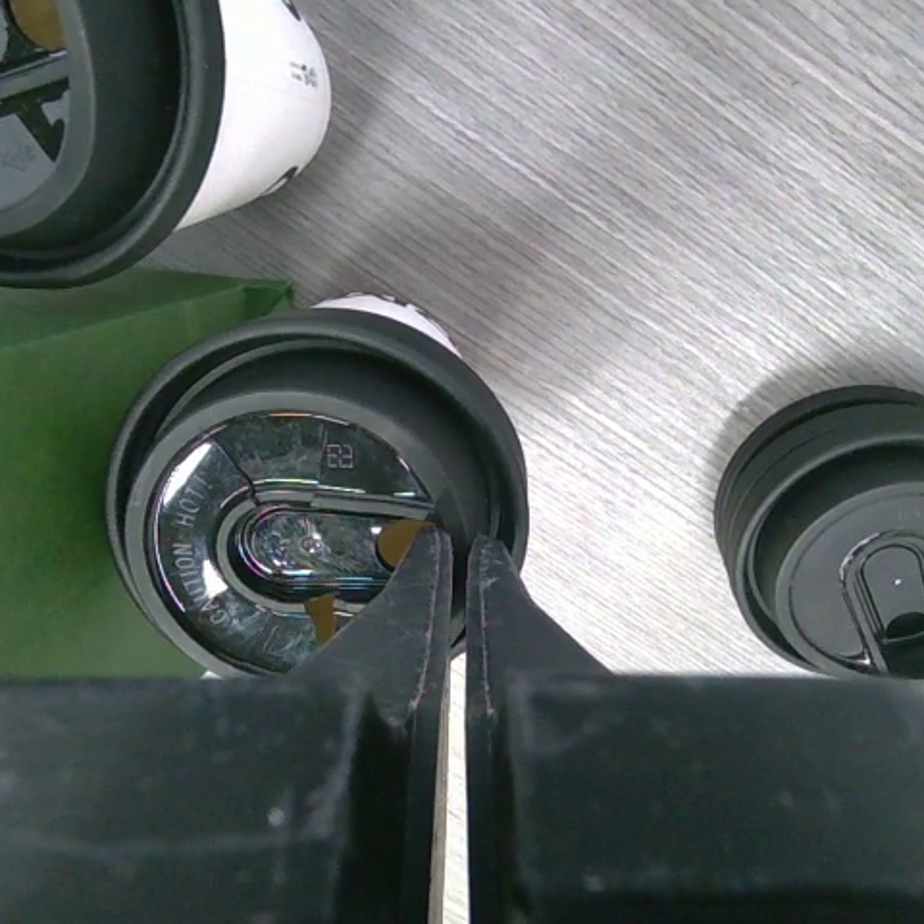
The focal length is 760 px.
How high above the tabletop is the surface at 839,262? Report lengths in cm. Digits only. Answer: 0.0
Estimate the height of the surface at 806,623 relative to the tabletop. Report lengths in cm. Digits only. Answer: 4.4
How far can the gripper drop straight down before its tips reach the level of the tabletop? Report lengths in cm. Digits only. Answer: 11.9
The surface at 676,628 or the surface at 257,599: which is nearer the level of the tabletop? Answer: surface at 676,628
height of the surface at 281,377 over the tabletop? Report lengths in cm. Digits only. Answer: 12.3
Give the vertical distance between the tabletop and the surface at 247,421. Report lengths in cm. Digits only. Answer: 12.6
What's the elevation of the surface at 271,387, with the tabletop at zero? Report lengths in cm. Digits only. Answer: 12.7
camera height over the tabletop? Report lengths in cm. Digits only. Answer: 24.9
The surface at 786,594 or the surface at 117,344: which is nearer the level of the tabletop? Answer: surface at 786,594
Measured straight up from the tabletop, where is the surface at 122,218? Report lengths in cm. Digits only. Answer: 11.3
